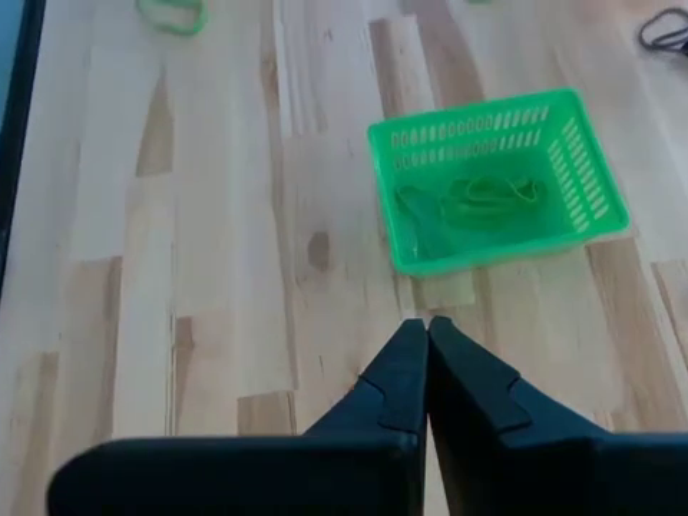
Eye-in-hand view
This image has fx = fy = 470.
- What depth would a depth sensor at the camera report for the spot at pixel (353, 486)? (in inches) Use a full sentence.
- The depth of the spot at pixel (353, 486) is 1.4 inches.
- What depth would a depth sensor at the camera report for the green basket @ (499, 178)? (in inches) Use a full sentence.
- The depth of the green basket @ (499, 178) is 13.8 inches.
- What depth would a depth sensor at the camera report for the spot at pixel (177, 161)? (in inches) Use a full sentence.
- The depth of the spot at pixel (177, 161) is 15.9 inches.
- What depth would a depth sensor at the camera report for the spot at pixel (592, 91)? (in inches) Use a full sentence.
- The depth of the spot at pixel (592, 91) is 14.8 inches.
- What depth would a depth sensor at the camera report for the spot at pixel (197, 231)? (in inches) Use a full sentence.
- The depth of the spot at pixel (197, 231) is 14.9 inches.
